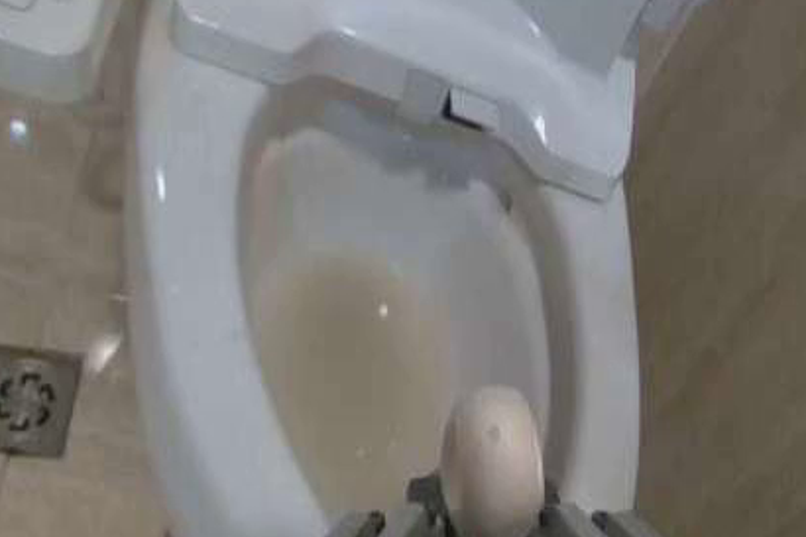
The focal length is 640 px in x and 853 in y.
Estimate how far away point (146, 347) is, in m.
0.365
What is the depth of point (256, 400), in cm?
35.4
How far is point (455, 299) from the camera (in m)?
0.608
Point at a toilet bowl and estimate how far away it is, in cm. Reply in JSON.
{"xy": [343, 264], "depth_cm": 60.9}
